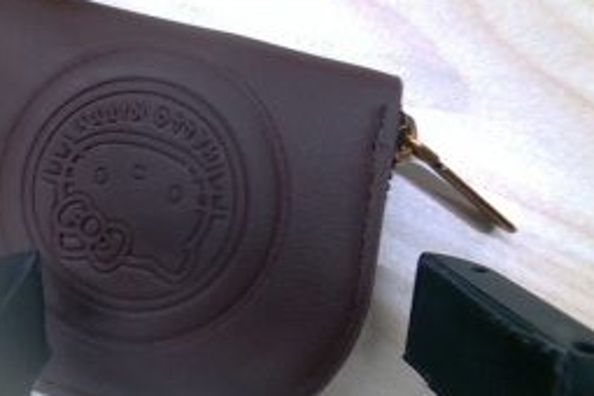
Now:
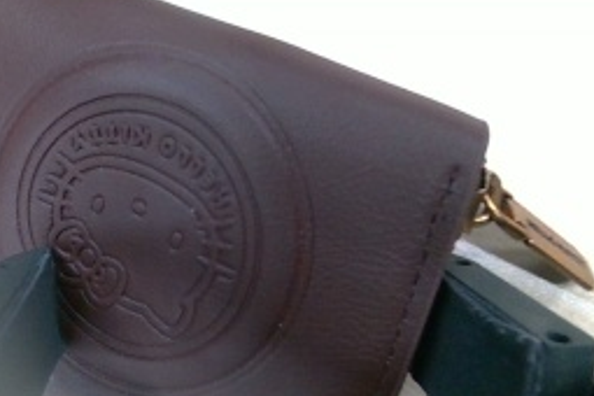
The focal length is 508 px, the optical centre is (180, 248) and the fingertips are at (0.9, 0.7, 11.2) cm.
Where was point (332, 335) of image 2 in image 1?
[311, 256]
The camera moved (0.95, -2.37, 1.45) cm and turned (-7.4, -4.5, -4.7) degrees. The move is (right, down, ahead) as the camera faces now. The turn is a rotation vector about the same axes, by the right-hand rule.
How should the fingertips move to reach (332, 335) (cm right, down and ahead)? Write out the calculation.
Same point in image 1: (311, 256)
Lens distortion: small
Without the rotation = (311, 256) rotated by (7.4, 4.5, 4.7) degrees = (357, 202)
Parallax in y = 202 - 335 = -133 px
Pixels from centre = 202 - 248 = -46 px
Depth = (focal length × move down - pixels from centre × move ahead) / parallax = (508 × (-2.37) - (-46) × 1.45) / (-133) = (-1203.96 - (-66.7)) / (-133) = -1137.26 / (-133) = 8.6 cm
Right of the camera = (x - centre x) × depth / focal length = (332 - 180) × 8.6 / 508 = 2.6 cm
Down from the camera = (y - centre y) × depth / focal length = (335 - 248) × 8.6 / 508 = 1.5 cm
From the fingertips = (right, down, depth) - fingertips = (2.6, 1.5, 8.6) - (0.9, 0.7, 11.2) = (1.7, 0.8, -2.6) cm
Between the fingers? maybe
